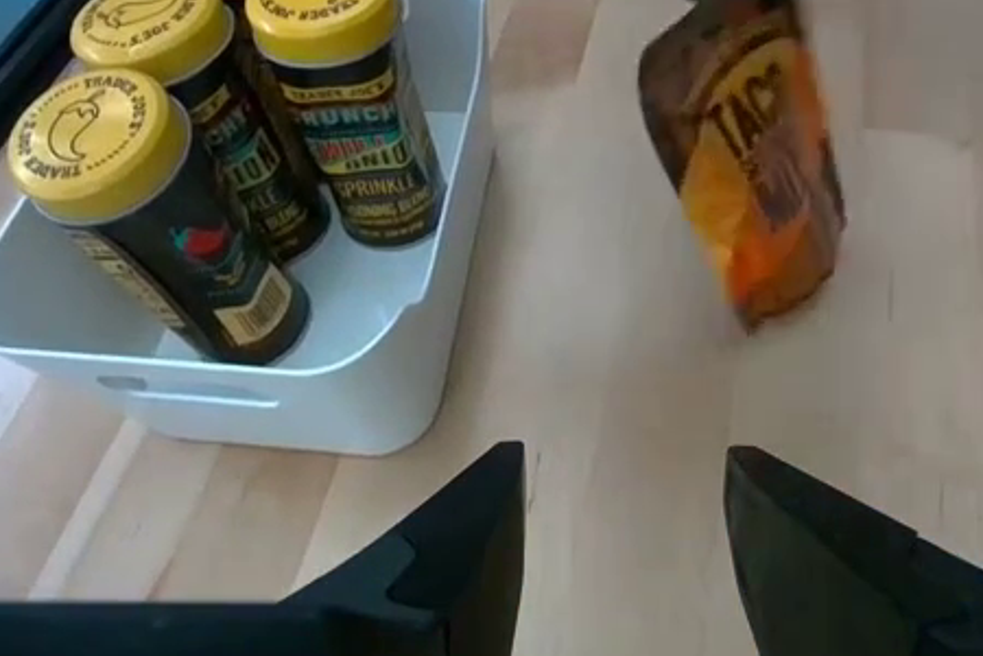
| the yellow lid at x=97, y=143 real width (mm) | 47 |
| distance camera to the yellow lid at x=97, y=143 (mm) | 196 |
